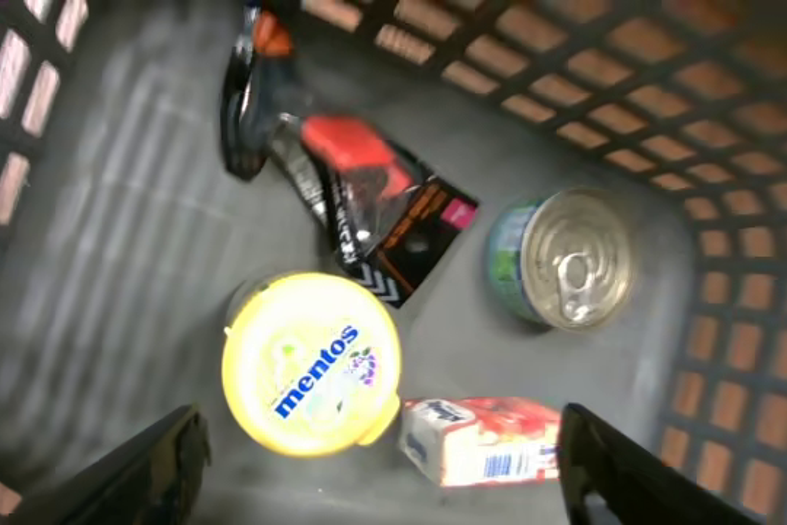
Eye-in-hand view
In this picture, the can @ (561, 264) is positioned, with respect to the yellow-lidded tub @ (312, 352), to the right.
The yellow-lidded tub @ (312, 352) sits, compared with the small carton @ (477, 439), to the left in the photo.
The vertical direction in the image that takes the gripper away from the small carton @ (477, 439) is up.
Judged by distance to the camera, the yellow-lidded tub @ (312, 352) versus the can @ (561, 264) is closer.
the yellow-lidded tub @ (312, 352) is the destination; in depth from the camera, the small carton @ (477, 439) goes closer
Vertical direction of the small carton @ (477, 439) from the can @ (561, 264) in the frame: down
